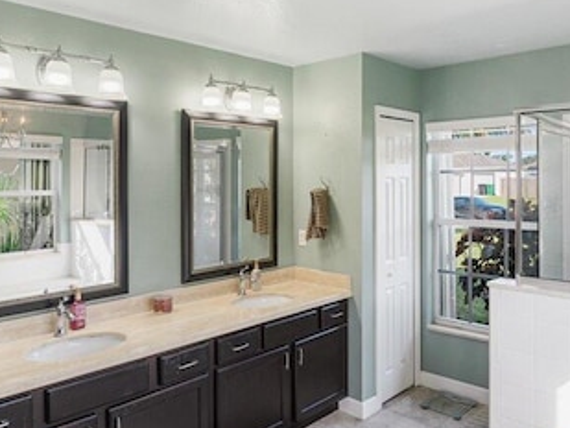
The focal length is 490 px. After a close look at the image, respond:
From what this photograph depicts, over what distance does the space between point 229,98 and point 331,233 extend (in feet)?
4.12

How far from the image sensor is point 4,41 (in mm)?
2776

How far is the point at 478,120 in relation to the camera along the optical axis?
12.1ft

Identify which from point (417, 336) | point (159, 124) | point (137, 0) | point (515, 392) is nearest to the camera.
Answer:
point (515, 392)

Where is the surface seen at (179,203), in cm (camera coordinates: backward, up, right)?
(-347, 9, -66)

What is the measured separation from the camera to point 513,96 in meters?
3.47

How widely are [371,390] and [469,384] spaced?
31.4 inches

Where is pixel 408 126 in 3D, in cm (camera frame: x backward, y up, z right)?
(-398, 74, 105)

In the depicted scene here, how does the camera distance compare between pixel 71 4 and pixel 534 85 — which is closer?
pixel 71 4

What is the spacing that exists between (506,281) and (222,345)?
5.43 feet

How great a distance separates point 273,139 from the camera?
3.91 metres

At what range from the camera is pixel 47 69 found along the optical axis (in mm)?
2769

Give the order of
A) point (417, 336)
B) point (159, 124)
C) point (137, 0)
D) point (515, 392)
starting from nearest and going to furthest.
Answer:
point (515, 392) < point (137, 0) < point (159, 124) < point (417, 336)

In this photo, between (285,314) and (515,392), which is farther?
(285,314)

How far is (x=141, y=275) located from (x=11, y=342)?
2.35 feet

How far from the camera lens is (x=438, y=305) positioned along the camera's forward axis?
13.6ft

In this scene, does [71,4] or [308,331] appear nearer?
[71,4]

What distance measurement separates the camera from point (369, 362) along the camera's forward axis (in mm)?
3753

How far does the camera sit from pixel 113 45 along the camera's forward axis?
3.12 meters

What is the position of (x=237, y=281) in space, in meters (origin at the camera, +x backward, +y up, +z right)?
(-3.76, -0.47, -0.31)

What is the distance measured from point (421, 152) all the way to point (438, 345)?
162cm

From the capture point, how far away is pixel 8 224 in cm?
285

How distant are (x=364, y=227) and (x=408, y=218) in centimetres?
60
